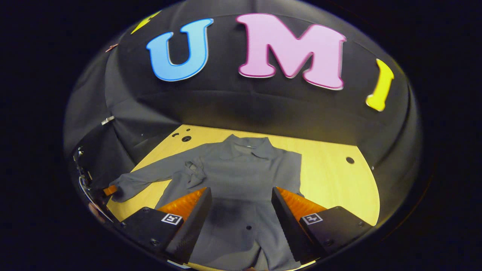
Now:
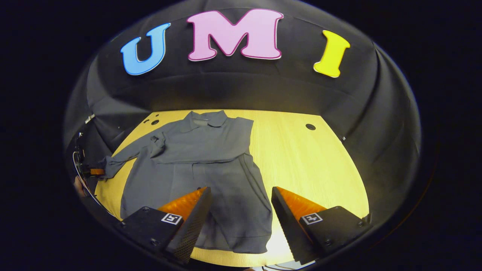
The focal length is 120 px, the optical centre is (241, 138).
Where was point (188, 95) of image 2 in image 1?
[231, 114]
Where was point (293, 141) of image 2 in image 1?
[336, 178]
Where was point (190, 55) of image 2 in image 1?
[242, 69]
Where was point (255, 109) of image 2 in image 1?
[298, 137]
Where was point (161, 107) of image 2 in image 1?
[194, 121]
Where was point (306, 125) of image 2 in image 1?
[346, 158]
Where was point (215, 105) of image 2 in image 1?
[258, 129]
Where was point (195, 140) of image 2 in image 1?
[240, 173]
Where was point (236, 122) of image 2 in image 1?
[287, 157]
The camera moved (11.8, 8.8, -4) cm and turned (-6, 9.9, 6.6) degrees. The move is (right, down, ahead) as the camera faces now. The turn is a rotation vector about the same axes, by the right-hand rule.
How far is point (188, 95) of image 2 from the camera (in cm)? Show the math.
In image 1: (231, 114)
Lens distortion: too large to triangulate
Estimated depth ≈ 53.9 cm
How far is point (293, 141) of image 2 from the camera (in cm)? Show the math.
In image 1: (336, 178)
Lens distortion: too large to triangulate
Estimated depth ≈ 46.4 cm
